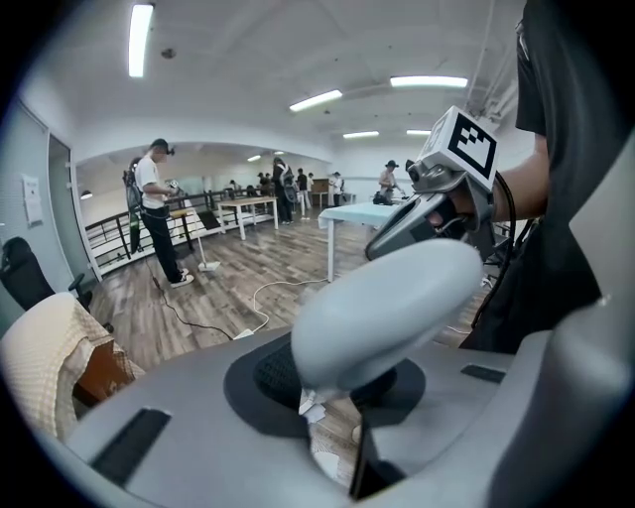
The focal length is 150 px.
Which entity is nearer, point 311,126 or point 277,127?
point 277,127

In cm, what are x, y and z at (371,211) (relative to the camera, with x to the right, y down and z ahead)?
(44.4, -33.9, 120.5)

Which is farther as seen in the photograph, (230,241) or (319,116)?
(319,116)

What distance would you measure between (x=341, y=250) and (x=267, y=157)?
460.7 cm

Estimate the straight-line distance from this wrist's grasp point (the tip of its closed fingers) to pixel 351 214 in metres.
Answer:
1.14

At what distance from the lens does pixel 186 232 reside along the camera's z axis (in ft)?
7.23

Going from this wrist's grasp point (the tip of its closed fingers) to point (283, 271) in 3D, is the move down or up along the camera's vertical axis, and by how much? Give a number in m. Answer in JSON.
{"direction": "down", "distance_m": 0.181}

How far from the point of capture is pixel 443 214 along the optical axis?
0.12m

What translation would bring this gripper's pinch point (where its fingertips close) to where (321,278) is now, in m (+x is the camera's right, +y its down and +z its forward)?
(0.027, 0.241, 1.542)

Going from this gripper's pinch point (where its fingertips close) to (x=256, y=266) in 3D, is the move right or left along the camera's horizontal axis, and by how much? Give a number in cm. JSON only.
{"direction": "left", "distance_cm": 81.8}

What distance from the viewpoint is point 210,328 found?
37.27 inches

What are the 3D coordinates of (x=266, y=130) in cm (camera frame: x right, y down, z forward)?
(-142.7, -331.4, 331.0)

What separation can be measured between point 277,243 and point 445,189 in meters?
2.64

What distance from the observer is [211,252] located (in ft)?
7.28

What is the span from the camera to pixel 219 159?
3459mm

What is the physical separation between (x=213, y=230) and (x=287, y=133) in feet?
11.71

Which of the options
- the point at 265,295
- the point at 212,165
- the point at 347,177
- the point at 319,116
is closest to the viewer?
the point at 265,295

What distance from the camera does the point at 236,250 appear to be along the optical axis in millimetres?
2314

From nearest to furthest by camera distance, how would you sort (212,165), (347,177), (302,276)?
(302,276)
(212,165)
(347,177)

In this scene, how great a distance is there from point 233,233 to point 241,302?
246.1 cm

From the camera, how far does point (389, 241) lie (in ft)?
0.49

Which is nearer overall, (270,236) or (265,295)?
(265,295)

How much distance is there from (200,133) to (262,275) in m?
3.30

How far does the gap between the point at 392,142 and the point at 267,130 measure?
4340 mm

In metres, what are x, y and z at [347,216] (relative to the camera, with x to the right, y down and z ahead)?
(0.233, -0.284, 1.182)

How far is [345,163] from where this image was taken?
561.9 centimetres

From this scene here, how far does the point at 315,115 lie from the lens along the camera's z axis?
381.2cm
